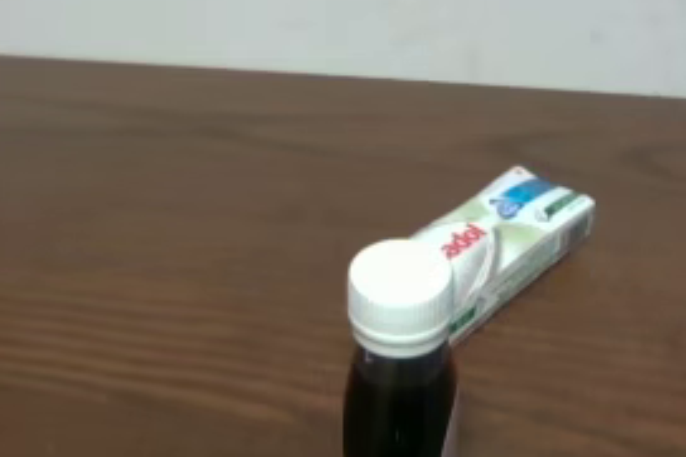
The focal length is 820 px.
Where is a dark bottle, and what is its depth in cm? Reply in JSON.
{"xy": [404, 372], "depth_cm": 23.4}
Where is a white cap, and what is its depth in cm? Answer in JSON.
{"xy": [397, 271], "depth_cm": 23.1}
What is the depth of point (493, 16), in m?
0.592
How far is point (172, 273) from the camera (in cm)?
41.3
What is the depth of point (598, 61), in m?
0.599
